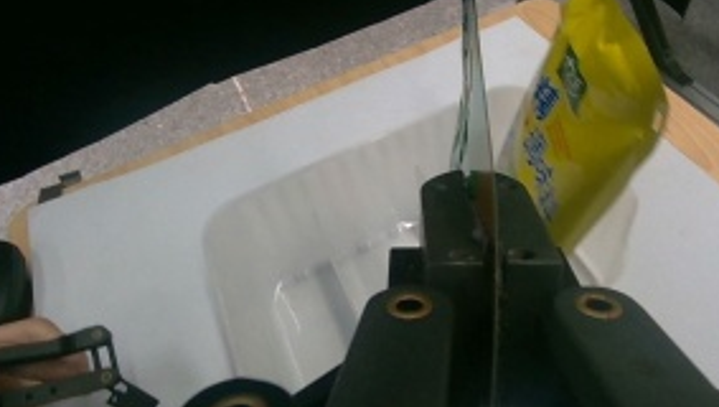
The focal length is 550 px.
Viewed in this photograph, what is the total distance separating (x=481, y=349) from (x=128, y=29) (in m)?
1.314

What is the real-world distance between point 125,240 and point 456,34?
0.371m

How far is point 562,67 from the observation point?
26.8cm

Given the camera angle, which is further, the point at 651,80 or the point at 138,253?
the point at 138,253

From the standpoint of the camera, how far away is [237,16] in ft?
4.321

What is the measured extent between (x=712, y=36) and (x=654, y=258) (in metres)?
1.366

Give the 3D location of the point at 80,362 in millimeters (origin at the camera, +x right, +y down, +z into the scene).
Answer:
(-146, 83, 311)

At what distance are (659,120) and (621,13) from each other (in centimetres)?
6.2

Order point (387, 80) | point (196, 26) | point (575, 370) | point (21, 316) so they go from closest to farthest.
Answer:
point (575, 370), point (21, 316), point (387, 80), point (196, 26)

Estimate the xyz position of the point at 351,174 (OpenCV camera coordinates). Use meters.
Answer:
(-0.004, -0.020, 0.372)

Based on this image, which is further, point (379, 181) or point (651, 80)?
point (379, 181)

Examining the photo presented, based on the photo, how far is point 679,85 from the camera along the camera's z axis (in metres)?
1.295

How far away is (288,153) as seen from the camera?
50.4cm

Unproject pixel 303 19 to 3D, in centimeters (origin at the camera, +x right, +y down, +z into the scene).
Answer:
(-13.8, -46.6, 140.2)

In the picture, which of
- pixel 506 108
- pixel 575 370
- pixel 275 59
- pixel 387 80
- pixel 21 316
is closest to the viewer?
pixel 575 370

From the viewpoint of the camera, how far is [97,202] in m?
0.508

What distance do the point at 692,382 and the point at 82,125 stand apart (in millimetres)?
1488

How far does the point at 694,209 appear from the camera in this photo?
0.384m

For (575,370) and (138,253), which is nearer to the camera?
(575,370)

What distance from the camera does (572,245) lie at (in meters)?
0.249

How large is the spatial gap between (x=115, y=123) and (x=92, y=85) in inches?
4.97

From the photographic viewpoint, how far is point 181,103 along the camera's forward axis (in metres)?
1.558

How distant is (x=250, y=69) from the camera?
1.454 m
